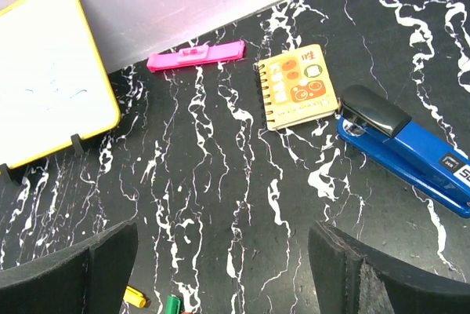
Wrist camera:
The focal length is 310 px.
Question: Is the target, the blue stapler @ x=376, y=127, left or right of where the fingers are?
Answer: right

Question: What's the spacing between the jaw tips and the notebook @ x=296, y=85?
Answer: 26.9 cm

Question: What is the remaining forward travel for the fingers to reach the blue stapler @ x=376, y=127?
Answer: 12.8 cm

